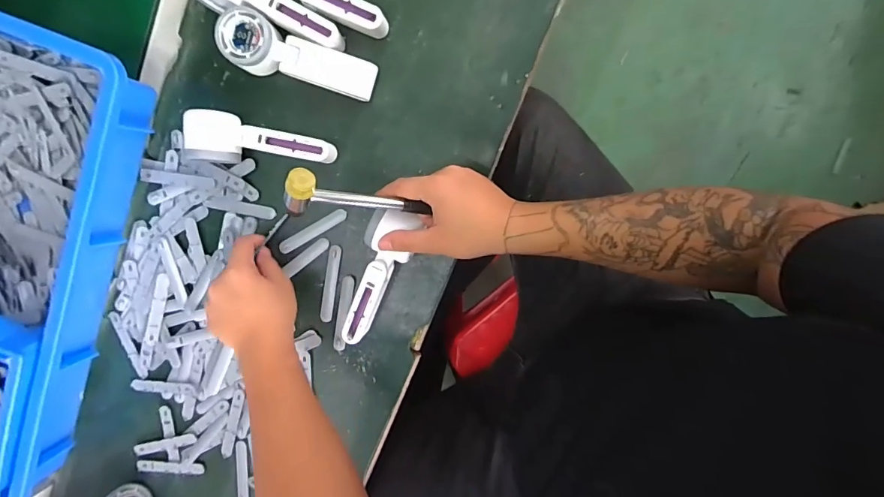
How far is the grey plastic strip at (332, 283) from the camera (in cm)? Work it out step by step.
Edges: (336, 244), (324, 322)
True size ≈ 9.8 cm
Size in pixels = sqrt((336 - 324)^2 + (322 - 244)^2) = 79 px
Focal length ≈ 420 px
Distance = focal length * true size / size in pixels = 420 * 9.8 / 79 = 52.1 cm
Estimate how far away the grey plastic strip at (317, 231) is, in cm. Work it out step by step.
Edges: (279, 251), (346, 211)
True size ≈ 9.6 cm
Size in pixels = sqrt((346 - 279)^2 + (251 - 211)^2) = 78 px
Distance = focal length * true size / size in pixels = 420 * 9.6 / 78 = 51.7 cm
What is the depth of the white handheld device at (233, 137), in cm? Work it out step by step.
Edges: (182, 131), (337, 152)
True size ≈ 18.3 cm
Size in pixels = sqrt((337 - 182)^2 + (152 - 131)^2) = 156 px
Distance = focal length * true size / size in pixels = 420 * 18.3 / 156 = 49.3 cm
